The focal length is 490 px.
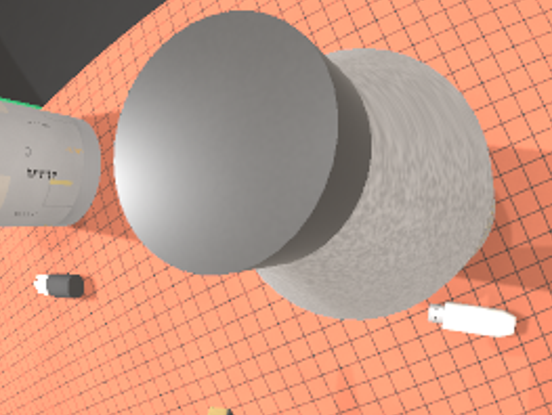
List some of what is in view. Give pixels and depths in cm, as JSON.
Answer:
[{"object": "bottle", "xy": [294, 166], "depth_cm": 4.9}, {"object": "plug", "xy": [473, 319], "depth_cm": 18.8}]

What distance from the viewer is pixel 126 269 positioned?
0.920 feet

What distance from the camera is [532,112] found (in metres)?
0.187

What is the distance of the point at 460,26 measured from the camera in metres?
0.203

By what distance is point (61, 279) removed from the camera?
0.289 meters

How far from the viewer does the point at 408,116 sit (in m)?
0.073

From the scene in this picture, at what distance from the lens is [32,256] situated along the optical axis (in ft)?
1.063

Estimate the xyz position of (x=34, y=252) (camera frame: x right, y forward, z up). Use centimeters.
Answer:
(-17.5, 32.3, -2.6)

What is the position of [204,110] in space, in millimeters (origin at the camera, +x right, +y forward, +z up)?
(-8, 55, 11)

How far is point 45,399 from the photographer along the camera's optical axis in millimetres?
321

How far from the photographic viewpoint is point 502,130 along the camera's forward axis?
19.3cm
